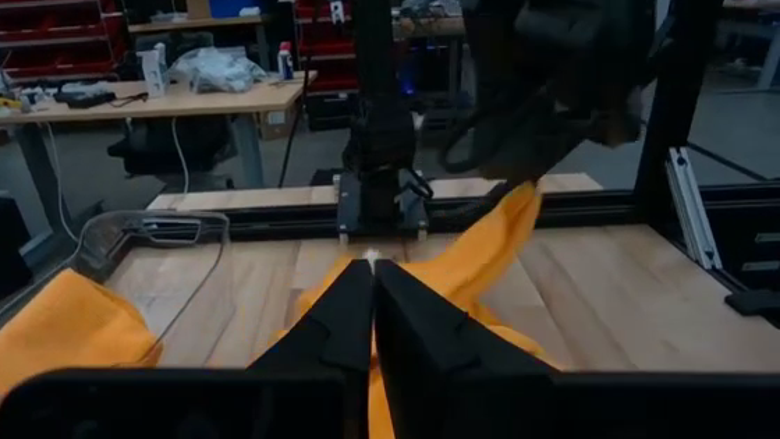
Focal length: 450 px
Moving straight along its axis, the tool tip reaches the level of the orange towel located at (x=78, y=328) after 19.6 cm.
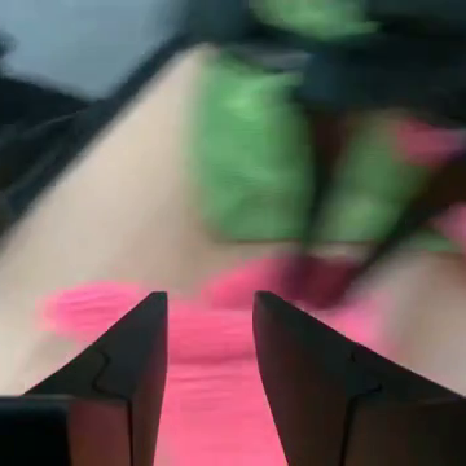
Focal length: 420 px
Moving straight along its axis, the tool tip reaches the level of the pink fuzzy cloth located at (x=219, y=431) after 4.5 cm.
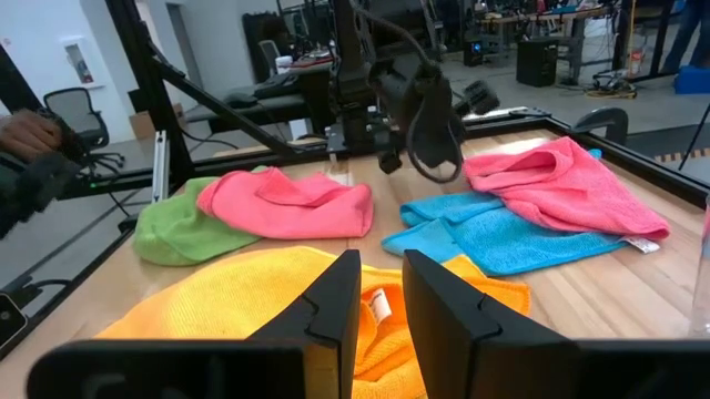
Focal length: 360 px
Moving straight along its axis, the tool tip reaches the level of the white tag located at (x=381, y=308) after 11.5 cm.
